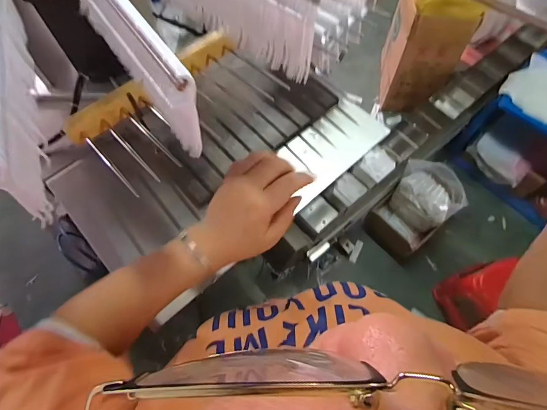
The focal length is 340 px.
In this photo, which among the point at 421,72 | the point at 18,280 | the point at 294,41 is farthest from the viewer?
the point at 421,72

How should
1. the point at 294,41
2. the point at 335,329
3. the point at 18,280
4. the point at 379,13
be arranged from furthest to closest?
1. the point at 379,13
2. the point at 18,280
3. the point at 335,329
4. the point at 294,41

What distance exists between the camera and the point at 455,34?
4.537ft

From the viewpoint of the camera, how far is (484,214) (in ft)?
5.18

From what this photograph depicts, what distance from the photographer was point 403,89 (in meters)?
1.73

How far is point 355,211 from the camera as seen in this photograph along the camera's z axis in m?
1.28

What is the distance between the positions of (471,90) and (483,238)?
2.198ft

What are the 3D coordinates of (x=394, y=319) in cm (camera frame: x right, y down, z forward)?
(11.2, 10.7, 31.8)

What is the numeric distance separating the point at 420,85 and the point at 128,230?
1.67m

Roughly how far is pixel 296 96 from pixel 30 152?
43.1cm

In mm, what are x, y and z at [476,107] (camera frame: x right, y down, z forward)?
(843, -403, 1428)

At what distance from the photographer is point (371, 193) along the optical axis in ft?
4.22

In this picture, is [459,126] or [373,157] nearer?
[373,157]

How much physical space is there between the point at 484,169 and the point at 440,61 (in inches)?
20.90

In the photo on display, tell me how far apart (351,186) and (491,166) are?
0.71m

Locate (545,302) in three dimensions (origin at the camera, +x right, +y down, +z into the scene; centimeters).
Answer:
(29.0, 10.4, 36.6)

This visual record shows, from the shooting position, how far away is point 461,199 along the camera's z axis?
4.210 ft

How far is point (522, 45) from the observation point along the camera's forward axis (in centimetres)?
147.0

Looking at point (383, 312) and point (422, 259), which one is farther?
point (422, 259)

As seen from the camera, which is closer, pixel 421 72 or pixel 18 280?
pixel 18 280

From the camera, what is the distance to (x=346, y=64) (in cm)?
209.1

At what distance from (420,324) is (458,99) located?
4.745ft

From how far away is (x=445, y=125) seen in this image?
1368 mm
